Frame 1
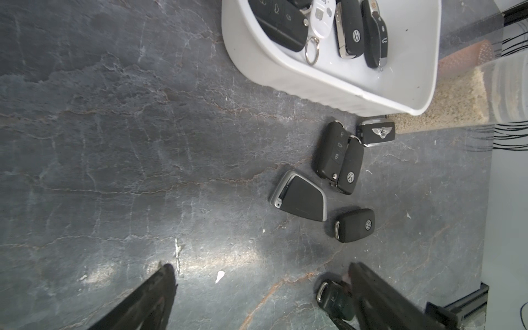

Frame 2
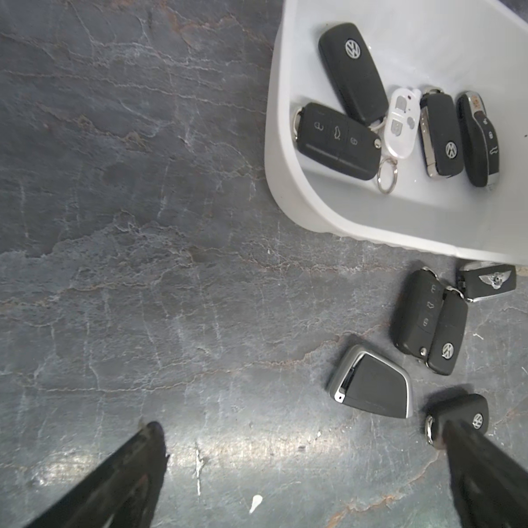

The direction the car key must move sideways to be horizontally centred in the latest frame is left.
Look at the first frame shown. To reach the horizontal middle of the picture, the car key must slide left.
